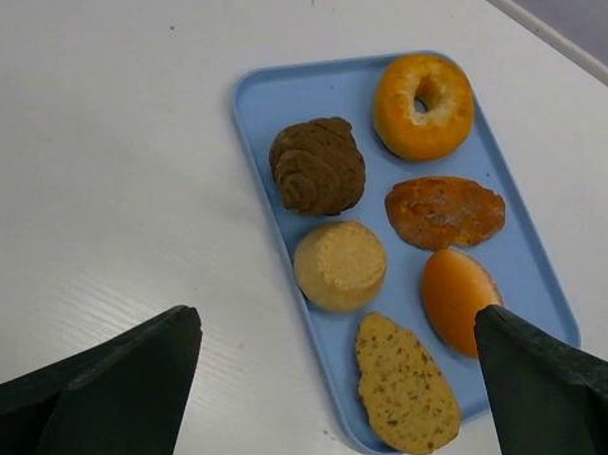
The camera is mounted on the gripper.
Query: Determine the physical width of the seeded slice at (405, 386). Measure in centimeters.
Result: Around 5.8 centimeters
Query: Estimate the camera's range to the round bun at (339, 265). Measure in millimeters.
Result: Around 335 millimeters
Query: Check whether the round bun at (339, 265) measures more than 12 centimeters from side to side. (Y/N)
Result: N
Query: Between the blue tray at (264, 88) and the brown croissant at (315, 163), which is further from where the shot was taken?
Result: The blue tray
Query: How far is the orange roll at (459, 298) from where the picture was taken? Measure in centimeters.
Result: Around 35.6 centimeters
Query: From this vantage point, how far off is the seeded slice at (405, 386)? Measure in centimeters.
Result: Around 34.2 centimeters
